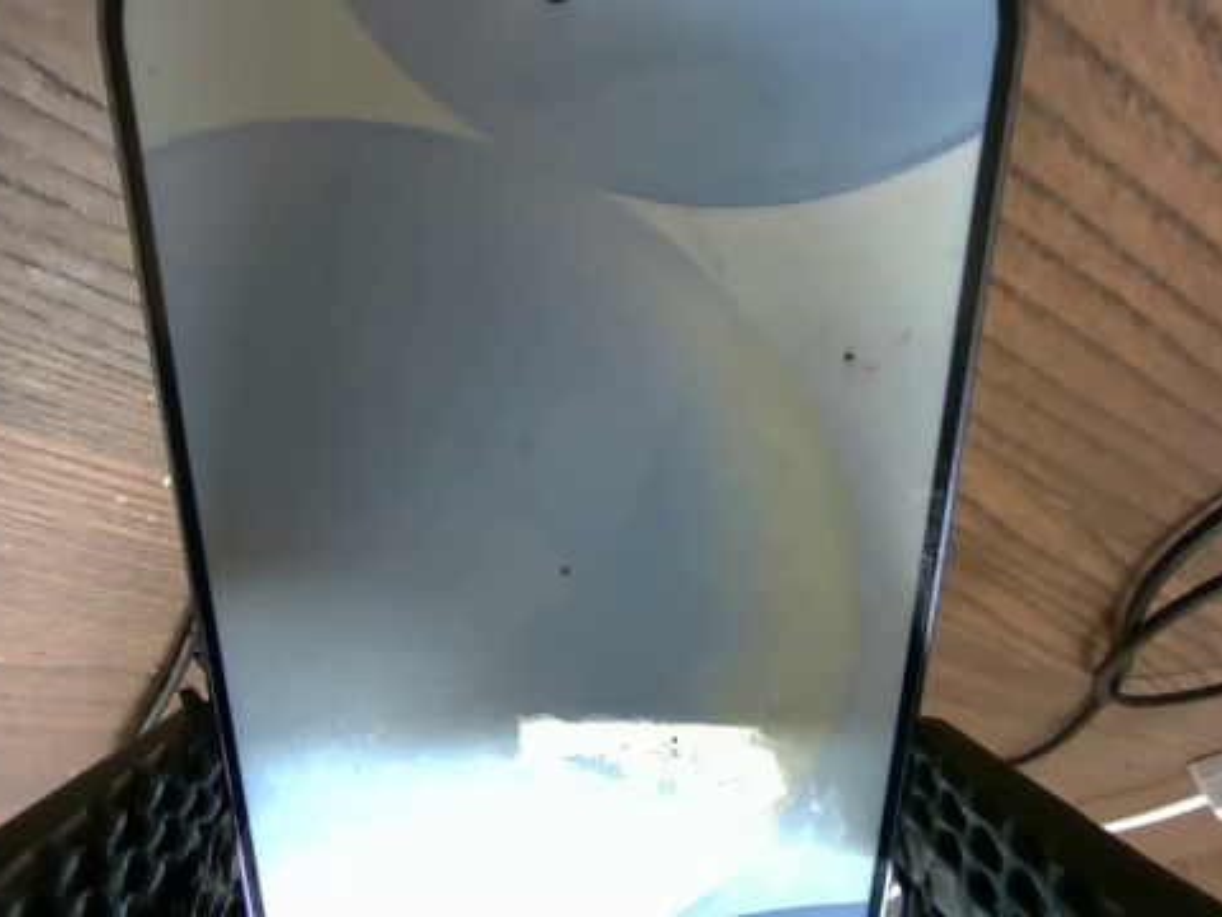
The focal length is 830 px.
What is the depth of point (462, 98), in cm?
6.8
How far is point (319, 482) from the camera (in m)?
0.08
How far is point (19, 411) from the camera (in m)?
0.12
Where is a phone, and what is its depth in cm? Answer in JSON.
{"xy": [561, 240], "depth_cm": 7.2}
